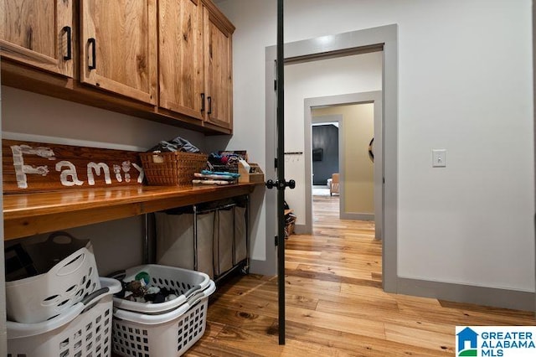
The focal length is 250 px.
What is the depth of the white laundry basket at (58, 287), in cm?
89.5
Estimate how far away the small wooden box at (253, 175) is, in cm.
201.0
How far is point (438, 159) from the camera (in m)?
1.829
